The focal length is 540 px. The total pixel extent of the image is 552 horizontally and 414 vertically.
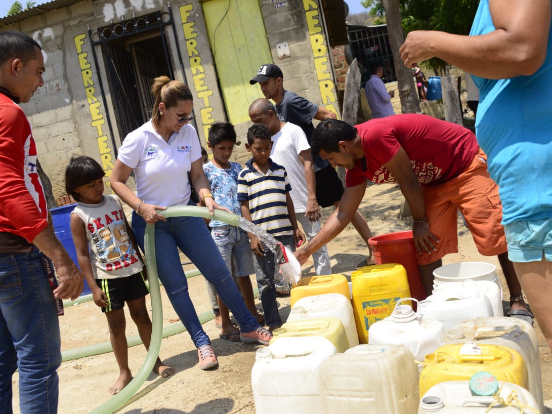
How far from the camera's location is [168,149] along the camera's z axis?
3729 mm

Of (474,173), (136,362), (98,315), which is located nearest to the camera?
(474,173)

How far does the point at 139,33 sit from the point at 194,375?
7.27 meters

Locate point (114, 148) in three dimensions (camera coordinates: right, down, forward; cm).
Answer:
(-278, -102, 935)

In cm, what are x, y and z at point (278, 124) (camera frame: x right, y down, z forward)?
(2, -73, 475)

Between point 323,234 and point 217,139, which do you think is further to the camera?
point 217,139

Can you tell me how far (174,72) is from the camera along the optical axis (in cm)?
886

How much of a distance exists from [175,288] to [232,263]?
0.78 meters

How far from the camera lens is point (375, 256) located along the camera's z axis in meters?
3.72

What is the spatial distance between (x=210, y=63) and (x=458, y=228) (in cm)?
473

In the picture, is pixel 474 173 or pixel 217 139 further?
pixel 217 139

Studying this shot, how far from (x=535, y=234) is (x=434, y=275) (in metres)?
1.75

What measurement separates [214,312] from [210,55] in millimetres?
5262

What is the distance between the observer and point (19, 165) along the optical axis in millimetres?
2423

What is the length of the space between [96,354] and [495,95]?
3.94 metres

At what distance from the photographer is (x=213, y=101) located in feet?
28.8

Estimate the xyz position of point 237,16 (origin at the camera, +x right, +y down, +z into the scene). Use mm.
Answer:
(-616, -3012, 8525)

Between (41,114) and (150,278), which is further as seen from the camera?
(41,114)

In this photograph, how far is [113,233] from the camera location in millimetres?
3655

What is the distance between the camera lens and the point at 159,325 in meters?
3.60

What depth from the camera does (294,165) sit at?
472cm

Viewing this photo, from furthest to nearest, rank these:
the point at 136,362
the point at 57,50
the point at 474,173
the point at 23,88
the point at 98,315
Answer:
the point at 57,50 → the point at 98,315 → the point at 136,362 → the point at 474,173 → the point at 23,88

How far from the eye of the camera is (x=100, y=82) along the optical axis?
919cm
